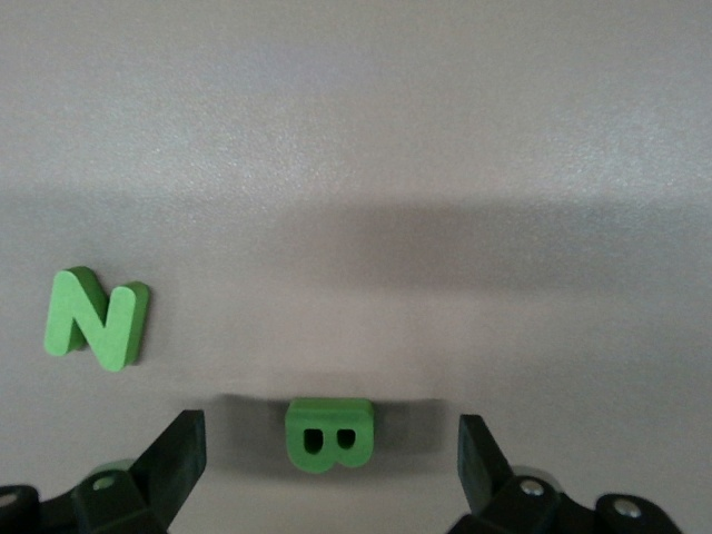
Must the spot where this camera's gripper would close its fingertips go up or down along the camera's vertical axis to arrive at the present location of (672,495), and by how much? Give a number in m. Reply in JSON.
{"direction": "down", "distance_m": 0.022}

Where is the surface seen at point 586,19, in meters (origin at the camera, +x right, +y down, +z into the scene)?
(0.072, -0.080, 0.135)

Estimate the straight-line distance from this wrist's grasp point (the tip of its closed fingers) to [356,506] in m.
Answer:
0.030

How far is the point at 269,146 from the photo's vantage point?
14.4 cm

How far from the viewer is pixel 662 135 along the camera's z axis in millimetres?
140

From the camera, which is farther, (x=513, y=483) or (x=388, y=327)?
(x=388, y=327)

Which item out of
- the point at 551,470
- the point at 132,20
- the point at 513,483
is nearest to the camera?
the point at 513,483

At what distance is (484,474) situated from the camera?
0.117 meters

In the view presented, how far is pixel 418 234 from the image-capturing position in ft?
0.484

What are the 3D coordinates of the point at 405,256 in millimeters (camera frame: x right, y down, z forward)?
(16, -5, 149)

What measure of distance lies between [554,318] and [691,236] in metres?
0.053

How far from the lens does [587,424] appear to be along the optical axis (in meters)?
0.157

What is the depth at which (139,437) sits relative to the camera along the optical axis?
163mm

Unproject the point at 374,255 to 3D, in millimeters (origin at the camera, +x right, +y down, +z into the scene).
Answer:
(5, -6, 149)

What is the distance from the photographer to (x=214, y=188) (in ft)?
0.483

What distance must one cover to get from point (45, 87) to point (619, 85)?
0.621 ft

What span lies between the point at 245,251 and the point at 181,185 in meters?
0.031

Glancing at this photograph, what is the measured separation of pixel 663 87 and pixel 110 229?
19.1 centimetres

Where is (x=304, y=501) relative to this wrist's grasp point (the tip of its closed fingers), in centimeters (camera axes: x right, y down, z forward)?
(-1.1, 2.6, 0.1)

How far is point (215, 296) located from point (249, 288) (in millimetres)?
13

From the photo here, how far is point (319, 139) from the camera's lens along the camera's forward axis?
0.143m

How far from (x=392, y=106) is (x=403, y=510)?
0.148m

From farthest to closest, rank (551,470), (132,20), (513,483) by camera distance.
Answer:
(551,470) → (132,20) → (513,483)

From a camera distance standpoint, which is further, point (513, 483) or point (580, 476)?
point (580, 476)

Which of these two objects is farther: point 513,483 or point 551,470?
point 551,470

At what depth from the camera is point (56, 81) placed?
14.3 centimetres

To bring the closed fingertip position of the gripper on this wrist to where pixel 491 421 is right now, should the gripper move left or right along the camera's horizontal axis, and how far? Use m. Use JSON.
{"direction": "right", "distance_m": 0.059}
